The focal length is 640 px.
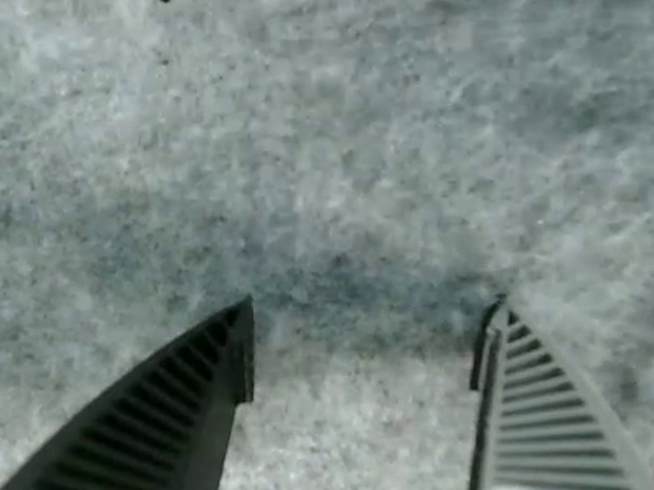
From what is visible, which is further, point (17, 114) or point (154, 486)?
point (17, 114)

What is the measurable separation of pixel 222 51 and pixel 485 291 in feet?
0.210

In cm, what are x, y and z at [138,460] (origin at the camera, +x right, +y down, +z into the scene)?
(-2.6, 2.9, 8.8)

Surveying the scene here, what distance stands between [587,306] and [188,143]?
78 millimetres

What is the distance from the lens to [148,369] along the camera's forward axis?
101 mm

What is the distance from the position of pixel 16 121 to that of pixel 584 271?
10.6 centimetres

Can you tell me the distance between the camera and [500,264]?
118 mm

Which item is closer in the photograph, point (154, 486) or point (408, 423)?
point (154, 486)

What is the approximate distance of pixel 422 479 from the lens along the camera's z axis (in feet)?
0.427

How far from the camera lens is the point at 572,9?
10.9 centimetres

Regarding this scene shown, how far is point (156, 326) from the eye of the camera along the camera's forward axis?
123mm

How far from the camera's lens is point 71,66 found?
11.3cm

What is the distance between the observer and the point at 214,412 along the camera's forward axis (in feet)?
0.337

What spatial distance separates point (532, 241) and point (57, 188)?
8.7 cm

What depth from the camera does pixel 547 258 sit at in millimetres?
118

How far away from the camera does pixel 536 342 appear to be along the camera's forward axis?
10.8cm

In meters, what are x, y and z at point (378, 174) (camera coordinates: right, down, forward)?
(0.009, -0.013, 0.115)

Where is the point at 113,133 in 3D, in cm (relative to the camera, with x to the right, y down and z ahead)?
(-3.9, -2.0, 11.5)

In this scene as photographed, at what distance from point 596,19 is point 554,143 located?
0.069 ft

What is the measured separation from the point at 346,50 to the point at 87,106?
0.157ft

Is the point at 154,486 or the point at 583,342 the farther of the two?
the point at 583,342
